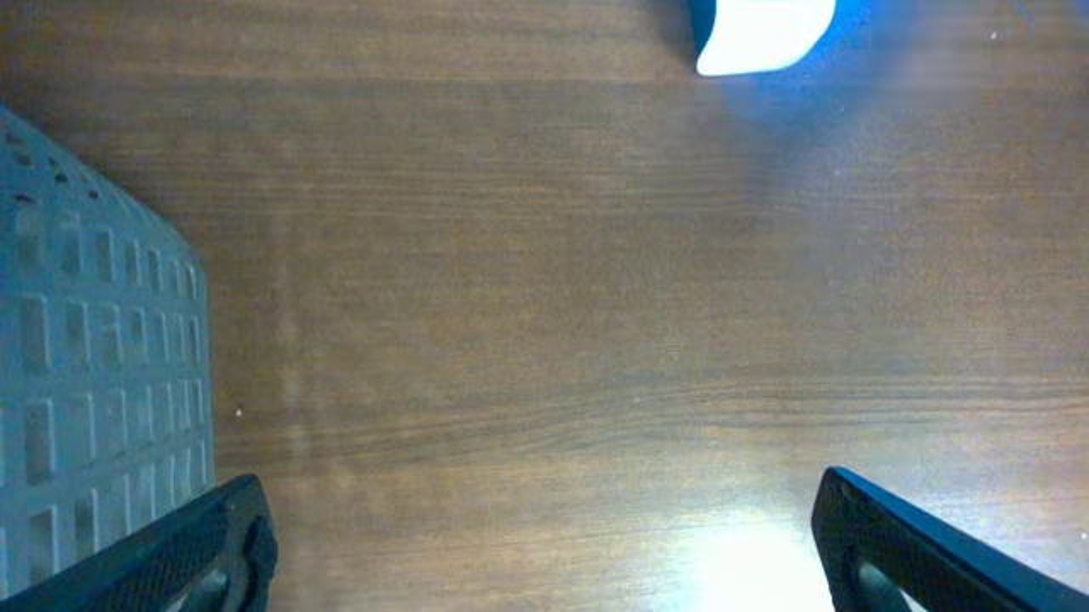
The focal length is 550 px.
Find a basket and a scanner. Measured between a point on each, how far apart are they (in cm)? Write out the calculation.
Basket: at (94, 374), depth: about 22.7 cm
Scanner: at (766, 33), depth: about 39.1 cm
Difference in the image plane: about 41.1 cm
Depth difference = 39.1 - 22.7 = 16.4 cm
Total distance = sqrt(difference in the image plane^2 + depth difference^2) = sqrt(41.1^2 + 16.4^2) = 44.3 cm
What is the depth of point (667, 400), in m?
0.409
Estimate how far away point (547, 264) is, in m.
0.405
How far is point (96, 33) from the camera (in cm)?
37.5
